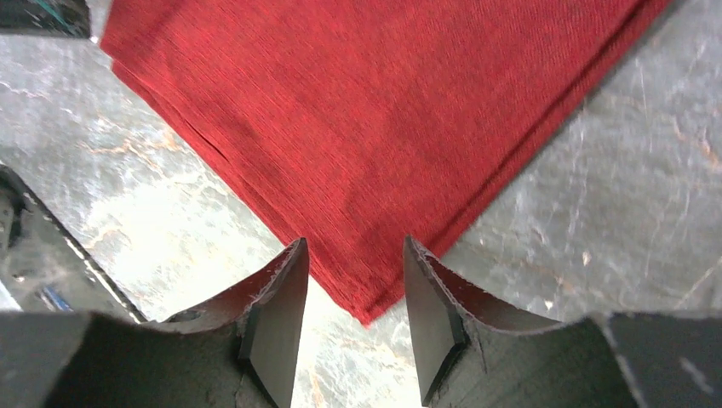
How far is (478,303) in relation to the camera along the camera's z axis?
0.272ft

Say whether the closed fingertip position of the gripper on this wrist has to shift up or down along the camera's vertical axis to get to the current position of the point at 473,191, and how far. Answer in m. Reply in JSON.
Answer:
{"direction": "up", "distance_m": 0.023}

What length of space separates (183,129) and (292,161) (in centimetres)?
8.5

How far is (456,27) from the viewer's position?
150 millimetres

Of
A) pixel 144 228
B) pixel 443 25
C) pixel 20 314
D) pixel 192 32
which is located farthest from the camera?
pixel 144 228

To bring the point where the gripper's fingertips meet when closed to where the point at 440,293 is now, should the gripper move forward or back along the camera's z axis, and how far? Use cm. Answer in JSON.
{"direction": "back", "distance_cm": 6.0}

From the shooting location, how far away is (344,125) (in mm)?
179

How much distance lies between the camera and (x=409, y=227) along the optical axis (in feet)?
0.558

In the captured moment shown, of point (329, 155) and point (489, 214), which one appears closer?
point (489, 214)

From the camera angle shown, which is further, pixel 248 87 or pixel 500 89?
pixel 248 87

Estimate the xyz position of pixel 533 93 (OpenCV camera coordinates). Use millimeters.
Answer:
(67, -43, 140)

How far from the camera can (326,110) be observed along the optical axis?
18.2cm

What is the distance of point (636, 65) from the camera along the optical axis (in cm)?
12.9

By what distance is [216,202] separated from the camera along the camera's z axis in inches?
9.04

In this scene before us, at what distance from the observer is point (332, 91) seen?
0.589 feet

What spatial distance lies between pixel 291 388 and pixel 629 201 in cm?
13.4

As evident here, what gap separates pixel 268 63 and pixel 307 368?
0.565 ft

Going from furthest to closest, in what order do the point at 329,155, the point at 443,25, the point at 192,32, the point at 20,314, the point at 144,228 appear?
the point at 144,228
the point at 192,32
the point at 329,155
the point at 443,25
the point at 20,314

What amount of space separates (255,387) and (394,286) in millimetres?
113

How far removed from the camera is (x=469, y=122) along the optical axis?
0.153 metres

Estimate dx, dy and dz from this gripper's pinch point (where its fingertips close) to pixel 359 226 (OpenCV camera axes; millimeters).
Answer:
(2, -6, 32)

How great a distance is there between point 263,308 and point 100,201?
0.278 meters

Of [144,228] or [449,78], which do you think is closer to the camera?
[449,78]

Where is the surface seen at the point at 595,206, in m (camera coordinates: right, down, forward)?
(0.090, 0.001, 0.139)

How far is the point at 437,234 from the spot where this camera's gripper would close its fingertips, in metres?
0.040

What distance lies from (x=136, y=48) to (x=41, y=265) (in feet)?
0.807

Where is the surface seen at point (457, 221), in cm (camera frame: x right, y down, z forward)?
(4.3, 0.7, 16.1)
